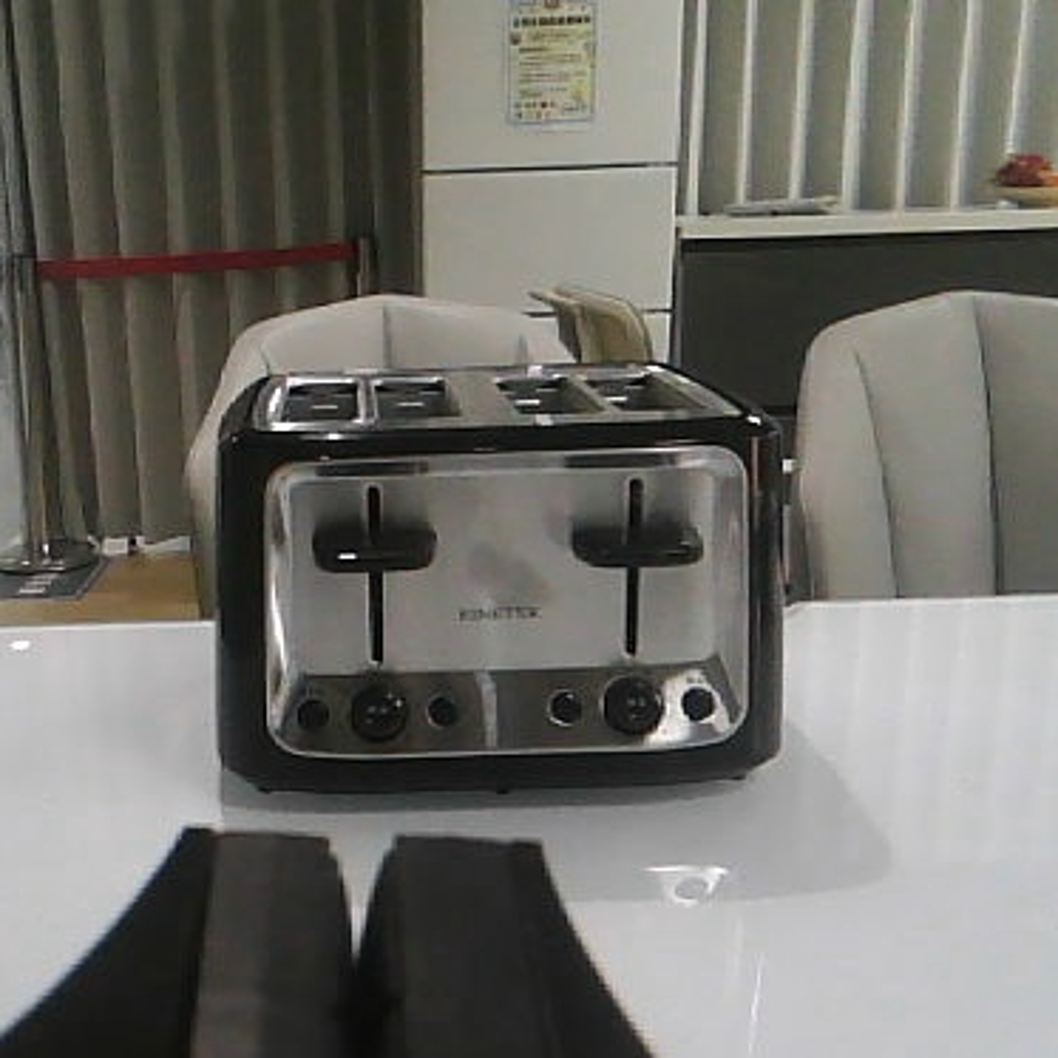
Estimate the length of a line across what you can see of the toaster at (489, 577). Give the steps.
Actual size ≈ 25.3 cm
Opposite edges: (216, 584), (778, 570)
Size in pixels = √((778 - 216)² + (584 - 570)²) = 562 px
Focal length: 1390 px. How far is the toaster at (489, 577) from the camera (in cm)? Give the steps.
Depth = focal length × actual size / size in pixels = 1390 × 25.3 / 562 = 62.6 cm
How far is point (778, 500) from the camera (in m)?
0.623
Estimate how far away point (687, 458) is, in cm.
60.4
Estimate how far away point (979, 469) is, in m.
1.435
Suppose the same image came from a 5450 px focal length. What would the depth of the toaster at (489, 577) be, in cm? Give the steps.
Depth = focal length × actual size / size in pixels = 5450 × 25.3 / 562 = 245.3 cm
